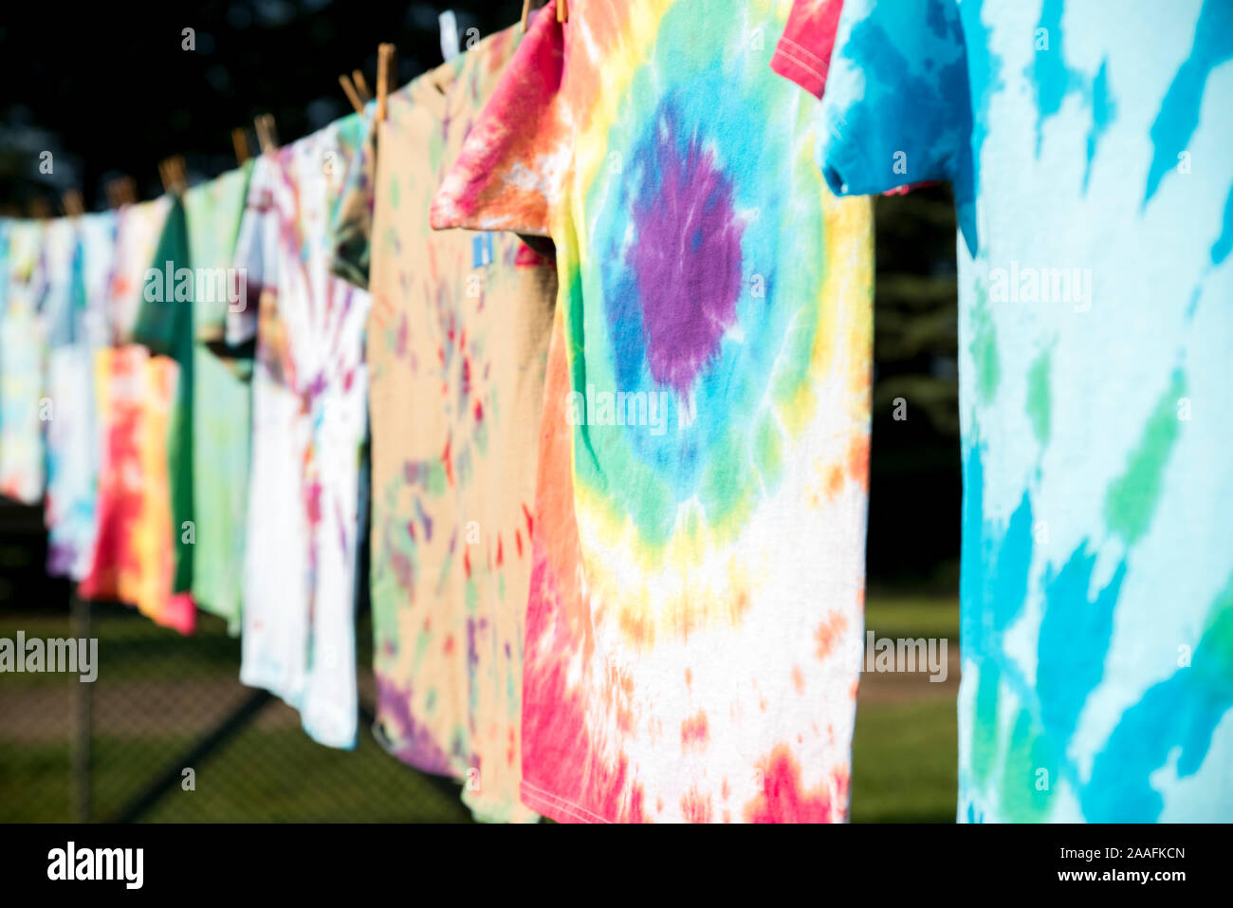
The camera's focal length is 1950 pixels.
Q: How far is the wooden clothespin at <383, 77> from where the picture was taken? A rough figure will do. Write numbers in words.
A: one hundred eighty-eight centimetres
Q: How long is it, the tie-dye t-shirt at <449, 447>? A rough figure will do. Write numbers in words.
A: sixty-eight centimetres
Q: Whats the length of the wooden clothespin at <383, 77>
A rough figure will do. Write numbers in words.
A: seven centimetres
